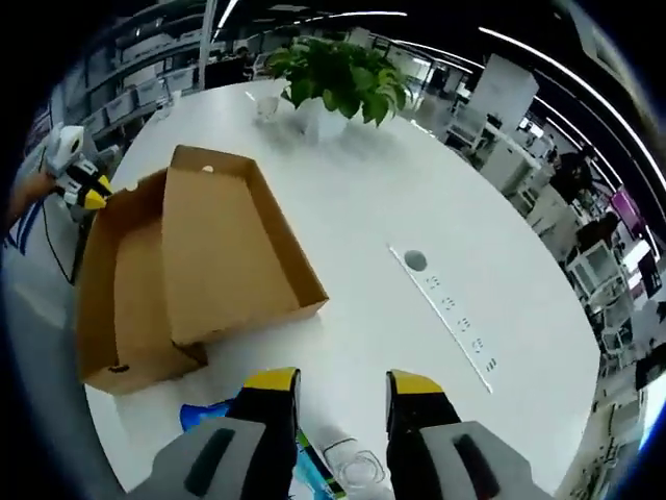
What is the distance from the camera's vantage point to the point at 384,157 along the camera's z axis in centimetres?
53.6

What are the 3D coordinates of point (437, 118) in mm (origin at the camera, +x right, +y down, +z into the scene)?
(1934, -3060, 3443)

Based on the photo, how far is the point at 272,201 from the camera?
294mm

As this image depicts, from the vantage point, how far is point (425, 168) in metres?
0.557

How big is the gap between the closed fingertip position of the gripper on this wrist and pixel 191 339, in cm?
13.5

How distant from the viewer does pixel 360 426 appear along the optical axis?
19.9cm

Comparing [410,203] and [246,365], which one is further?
[410,203]

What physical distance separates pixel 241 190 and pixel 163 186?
14.7cm

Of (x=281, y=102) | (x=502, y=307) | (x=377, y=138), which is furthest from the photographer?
(x=281, y=102)

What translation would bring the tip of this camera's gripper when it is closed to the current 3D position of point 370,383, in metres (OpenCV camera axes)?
(0.021, 0.080, 0.103)

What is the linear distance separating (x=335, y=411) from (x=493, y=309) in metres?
0.316

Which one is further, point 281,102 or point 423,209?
point 281,102

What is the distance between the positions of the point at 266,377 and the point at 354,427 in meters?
0.171

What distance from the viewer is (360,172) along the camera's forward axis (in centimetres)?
46.3

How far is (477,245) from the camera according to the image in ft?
1.355

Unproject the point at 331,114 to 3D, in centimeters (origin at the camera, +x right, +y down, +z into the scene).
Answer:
(-3.0, -39.6, 46.7)

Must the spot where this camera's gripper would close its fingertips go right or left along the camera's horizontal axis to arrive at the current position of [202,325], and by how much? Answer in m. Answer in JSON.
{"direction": "left", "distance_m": 0.133}

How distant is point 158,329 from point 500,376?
0.500 m

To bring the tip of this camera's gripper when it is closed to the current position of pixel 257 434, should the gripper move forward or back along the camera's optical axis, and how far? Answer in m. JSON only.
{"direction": "back", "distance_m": 0.077}

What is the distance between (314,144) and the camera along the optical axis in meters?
0.507

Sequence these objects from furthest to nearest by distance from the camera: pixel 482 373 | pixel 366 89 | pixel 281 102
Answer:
pixel 281 102 > pixel 366 89 > pixel 482 373

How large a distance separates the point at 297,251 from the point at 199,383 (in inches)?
7.92

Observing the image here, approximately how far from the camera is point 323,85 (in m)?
0.362

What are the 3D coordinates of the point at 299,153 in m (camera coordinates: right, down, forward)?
(-0.104, -0.271, 0.466)

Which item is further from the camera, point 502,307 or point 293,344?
point 502,307

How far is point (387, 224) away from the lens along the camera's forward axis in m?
0.382

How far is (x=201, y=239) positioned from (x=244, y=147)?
364 mm
